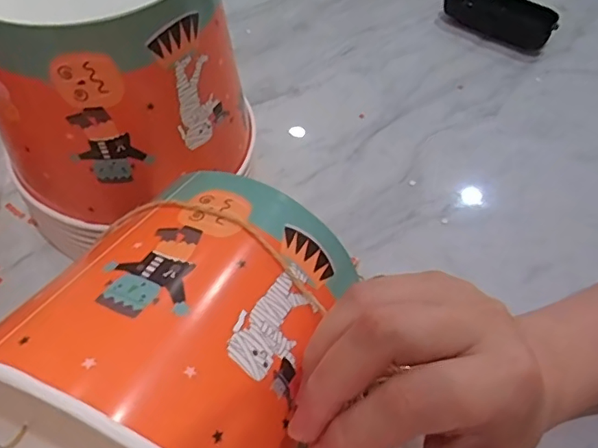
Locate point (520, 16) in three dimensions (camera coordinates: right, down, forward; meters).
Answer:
(0.224, -0.209, 0.551)

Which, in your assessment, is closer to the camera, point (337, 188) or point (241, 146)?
point (241, 146)

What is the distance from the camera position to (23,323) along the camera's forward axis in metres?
0.21

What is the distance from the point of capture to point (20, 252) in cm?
39.3

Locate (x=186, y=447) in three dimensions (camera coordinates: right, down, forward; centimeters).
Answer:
(-3.7, 7.4, 18.0)

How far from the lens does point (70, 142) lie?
0.29 meters

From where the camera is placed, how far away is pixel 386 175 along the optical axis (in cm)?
44.6

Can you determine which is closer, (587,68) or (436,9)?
(587,68)

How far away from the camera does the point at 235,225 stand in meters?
0.24

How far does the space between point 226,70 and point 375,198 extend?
6.57 inches

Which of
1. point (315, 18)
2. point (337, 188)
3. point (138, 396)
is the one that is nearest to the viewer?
point (138, 396)

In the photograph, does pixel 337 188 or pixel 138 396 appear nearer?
pixel 138 396

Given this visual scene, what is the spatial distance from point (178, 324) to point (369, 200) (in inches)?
9.99

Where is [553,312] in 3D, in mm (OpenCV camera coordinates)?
(139, 48, 295)

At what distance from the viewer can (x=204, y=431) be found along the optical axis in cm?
18.7

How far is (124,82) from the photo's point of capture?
269mm

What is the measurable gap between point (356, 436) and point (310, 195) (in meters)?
0.26

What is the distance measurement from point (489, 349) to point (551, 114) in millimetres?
361

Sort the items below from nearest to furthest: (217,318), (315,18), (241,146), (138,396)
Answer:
(138,396)
(217,318)
(241,146)
(315,18)

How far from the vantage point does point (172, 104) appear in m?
0.29

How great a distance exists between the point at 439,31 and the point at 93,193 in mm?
400

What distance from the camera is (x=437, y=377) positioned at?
18.2cm

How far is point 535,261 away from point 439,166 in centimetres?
10.6
